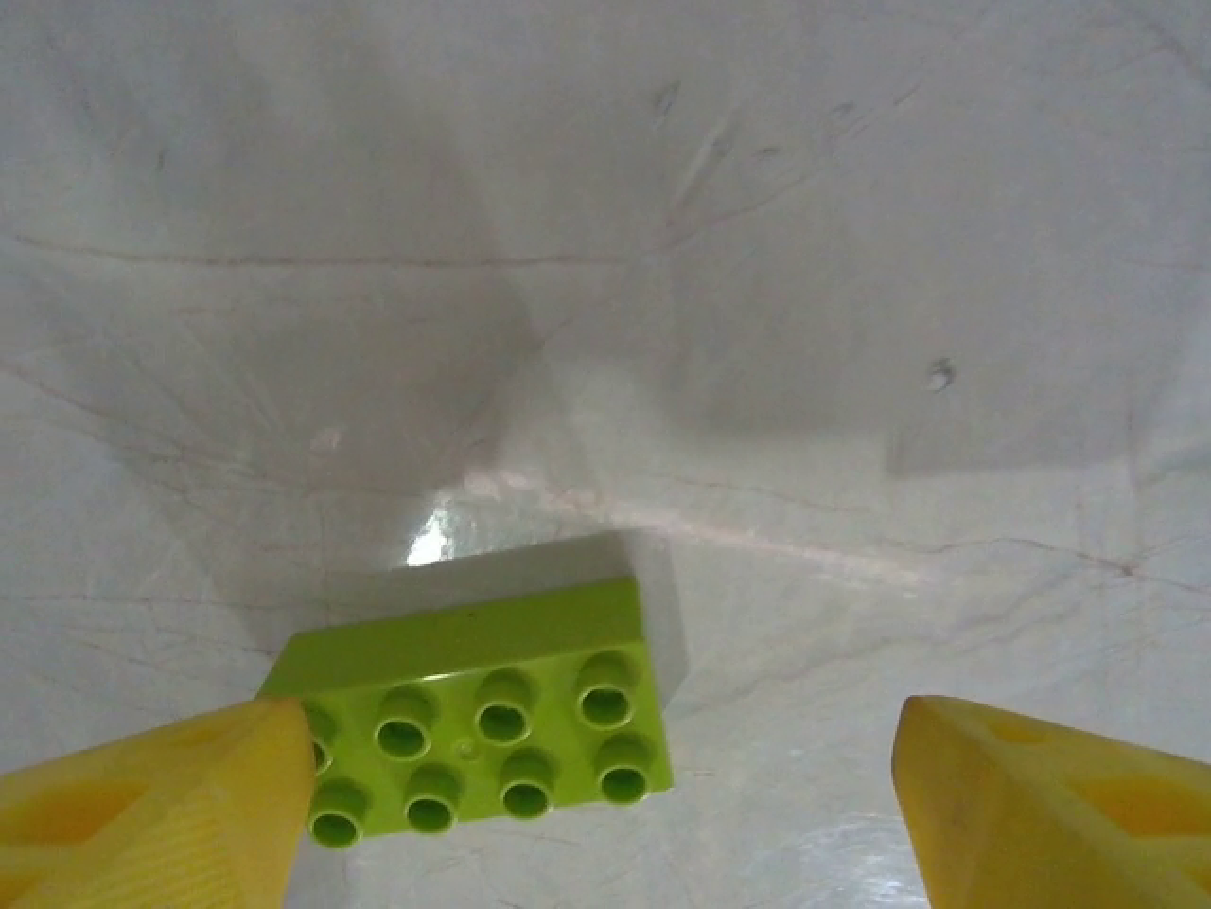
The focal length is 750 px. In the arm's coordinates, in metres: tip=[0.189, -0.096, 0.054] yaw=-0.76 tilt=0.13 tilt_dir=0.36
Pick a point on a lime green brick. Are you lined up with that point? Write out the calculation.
Lime green brick: at (473, 718)
Where the gripper would land: (590, 632)
Error right in the picture ≈ -0.018 m
Error up in the picture ≈ -0.012 m
Picture right, in the arm's axes = (cos(yaw), sin(yaw)) = (cos(-0.76), sin(-0.76)) = (0.725, -0.689)
Picture up, in the arm's axes = (-sin(yaw), cos(yaw)) = (0.689, 0.725)
Move = error right × picture right + error up × picture up = -0.018 × (0.725, -0.689) + (-0.012) × (0.689, 0.725) = (-0.021, 0.004) m
New position = tip + move = (0.189, -0.096) + (-0.021, 0.004) = (0.168, -0.092) m
Distance to move = √((-0.021)² + 0.004²) = 0.021 m
Lined up (within 0.02 m)? 0.021 ≥ 0.02, so no
